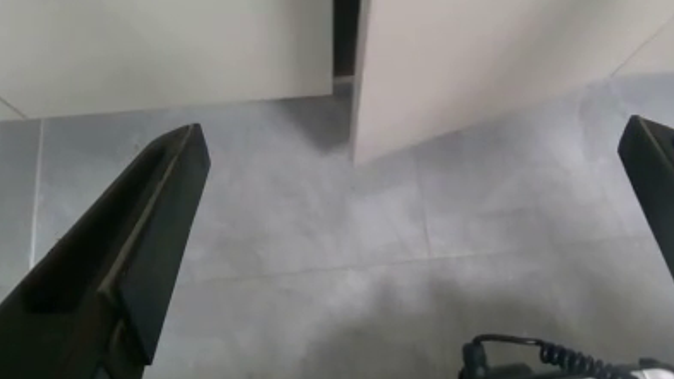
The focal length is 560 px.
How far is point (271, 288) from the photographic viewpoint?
30.81 inches

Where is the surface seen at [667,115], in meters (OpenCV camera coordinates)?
(0.558, -0.124, 0.893)

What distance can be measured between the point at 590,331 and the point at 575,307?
0.039 m

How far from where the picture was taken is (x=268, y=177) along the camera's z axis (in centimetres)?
81.9

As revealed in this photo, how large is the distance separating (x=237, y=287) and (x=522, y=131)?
489 millimetres

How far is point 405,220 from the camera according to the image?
31.87 inches

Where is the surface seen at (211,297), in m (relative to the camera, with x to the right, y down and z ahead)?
(-0.170, 0.146, 0.777)

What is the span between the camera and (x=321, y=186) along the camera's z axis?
2.686ft

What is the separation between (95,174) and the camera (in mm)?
809

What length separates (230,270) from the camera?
78.6cm

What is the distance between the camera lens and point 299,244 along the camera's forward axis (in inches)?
31.37

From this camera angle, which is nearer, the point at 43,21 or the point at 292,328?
the point at 43,21

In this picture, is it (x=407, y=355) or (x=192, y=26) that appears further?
(x=407, y=355)

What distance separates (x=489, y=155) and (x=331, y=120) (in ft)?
0.812

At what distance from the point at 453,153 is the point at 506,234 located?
0.144m

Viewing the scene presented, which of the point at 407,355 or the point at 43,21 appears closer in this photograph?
the point at 43,21

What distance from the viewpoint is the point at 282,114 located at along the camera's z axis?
2.780ft

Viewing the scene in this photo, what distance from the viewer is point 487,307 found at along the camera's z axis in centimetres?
78.4

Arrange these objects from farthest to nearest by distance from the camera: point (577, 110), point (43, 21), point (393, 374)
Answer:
point (577, 110), point (393, 374), point (43, 21)

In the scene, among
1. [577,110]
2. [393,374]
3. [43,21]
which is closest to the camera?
[43,21]

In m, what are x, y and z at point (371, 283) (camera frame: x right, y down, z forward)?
(0.048, 0.131, 0.786)

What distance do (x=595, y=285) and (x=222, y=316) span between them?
1.767ft

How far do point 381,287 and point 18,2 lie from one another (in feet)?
1.773
